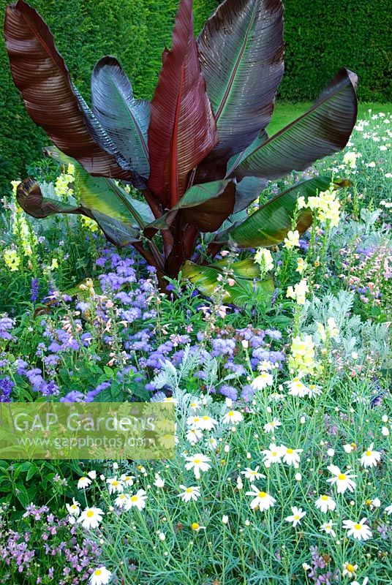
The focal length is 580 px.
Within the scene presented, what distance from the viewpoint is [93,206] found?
11.5 ft

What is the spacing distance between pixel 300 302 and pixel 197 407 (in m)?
0.64

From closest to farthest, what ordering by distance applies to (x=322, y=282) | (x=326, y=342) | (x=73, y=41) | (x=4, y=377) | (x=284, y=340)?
(x=326, y=342) → (x=4, y=377) → (x=284, y=340) → (x=322, y=282) → (x=73, y=41)

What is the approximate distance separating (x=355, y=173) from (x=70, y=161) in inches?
118

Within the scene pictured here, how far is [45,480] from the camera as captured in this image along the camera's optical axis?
6.82 ft

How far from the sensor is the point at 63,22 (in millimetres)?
5859

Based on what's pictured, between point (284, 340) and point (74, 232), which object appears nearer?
point (284, 340)

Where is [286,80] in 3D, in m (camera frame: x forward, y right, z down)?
(12.03, 1.89, -4.43)

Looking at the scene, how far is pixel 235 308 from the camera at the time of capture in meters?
3.17

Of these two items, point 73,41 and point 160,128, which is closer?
point 160,128

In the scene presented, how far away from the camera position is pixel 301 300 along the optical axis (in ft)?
7.72

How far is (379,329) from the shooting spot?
277cm

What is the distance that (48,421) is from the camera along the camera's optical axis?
2236 mm

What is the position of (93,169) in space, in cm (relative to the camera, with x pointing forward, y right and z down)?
(328, -59, -70)

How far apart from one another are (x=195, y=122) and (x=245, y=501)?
193 cm

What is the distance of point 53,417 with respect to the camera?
2.26m

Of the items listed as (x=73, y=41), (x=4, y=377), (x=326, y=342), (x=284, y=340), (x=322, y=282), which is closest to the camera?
(x=326, y=342)

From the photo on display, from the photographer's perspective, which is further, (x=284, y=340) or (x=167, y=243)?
(x=167, y=243)

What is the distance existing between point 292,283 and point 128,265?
0.98 meters

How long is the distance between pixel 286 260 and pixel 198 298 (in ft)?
1.75

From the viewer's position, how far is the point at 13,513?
206 cm

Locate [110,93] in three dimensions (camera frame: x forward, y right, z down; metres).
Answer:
(3.55, -0.53, -1.23)

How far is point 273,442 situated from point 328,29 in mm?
11551
